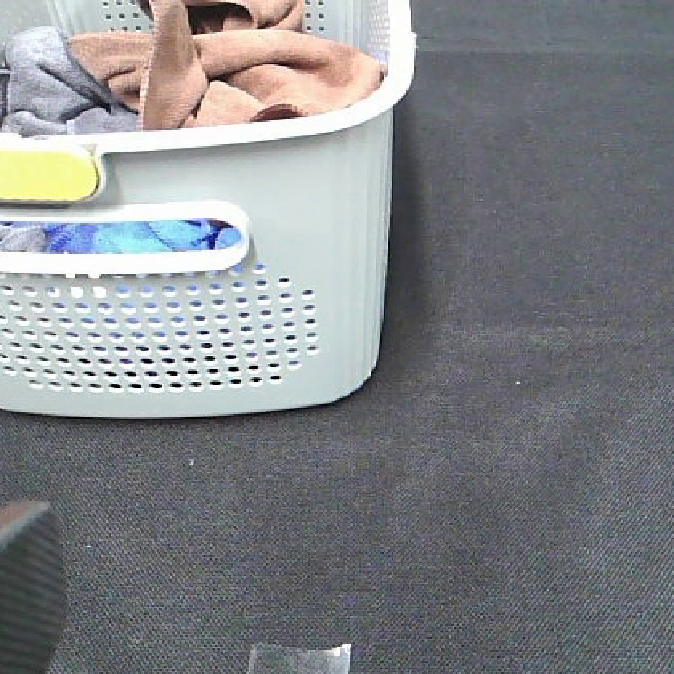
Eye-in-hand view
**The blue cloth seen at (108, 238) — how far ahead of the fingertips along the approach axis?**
11.7 inches along the approach axis.

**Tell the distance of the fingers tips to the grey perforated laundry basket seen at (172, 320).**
approx 10.6 inches

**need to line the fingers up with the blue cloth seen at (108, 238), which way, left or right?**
Left, as far as I can tell.

